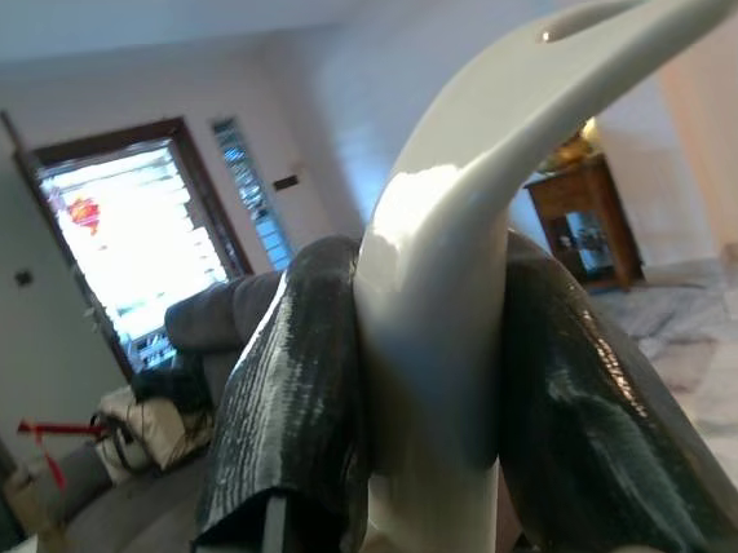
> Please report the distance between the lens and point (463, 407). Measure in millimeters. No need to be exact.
69
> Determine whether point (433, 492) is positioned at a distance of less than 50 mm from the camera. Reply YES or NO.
NO
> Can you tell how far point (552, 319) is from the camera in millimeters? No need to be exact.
63
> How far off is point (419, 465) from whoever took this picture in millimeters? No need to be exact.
75
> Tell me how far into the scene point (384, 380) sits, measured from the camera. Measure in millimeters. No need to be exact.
69
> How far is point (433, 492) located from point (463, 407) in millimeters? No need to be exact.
17
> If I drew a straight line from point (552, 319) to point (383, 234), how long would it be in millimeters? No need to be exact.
23
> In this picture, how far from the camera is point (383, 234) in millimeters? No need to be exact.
66
